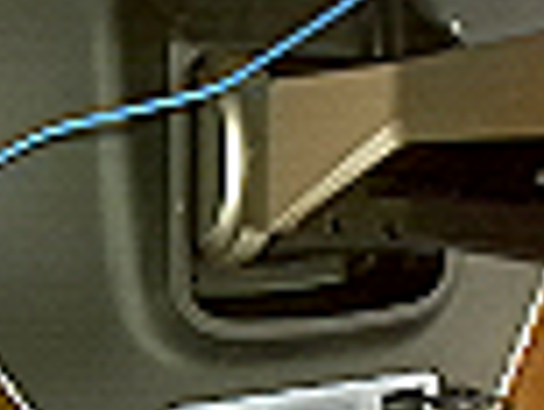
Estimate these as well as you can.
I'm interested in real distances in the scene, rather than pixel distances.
Question: distance between the spot at [81, 180] and the spot at [448, 279]? Use a full sentence.
Answer: The distance of the spot at [81, 180] from the spot at [448, 279] is about 0.26 m.

Question: The spot at [116, 166] from the spot at [434, 406], distance? Use a full sentence.
Answer: The estimated distance from the spot at [434, 406] to the spot at [116, 166] is 0.29 m.

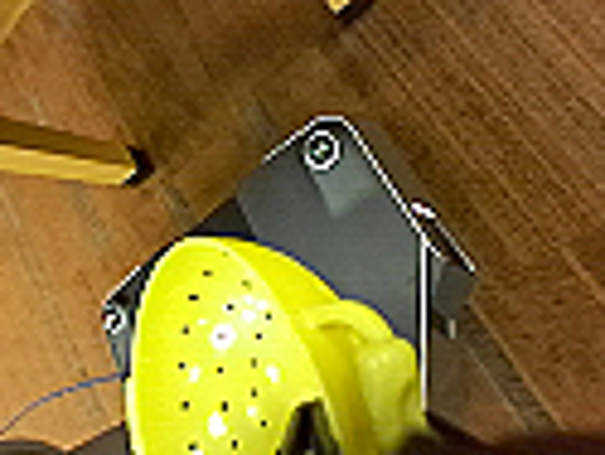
Question: distance between the yellow-green bowl at [254, 365] and the wooden floor at [568, 147]? Use a full sentence.
Answer: The distance of the yellow-green bowl at [254, 365] from the wooden floor at [568, 147] is about 0.76 m.

Question: The spot at [476, 50] from the spot at [244, 26], distance? Use a full sentence.
Answer: The estimated distance from the spot at [244, 26] to the spot at [476, 50] is 0.52 m.

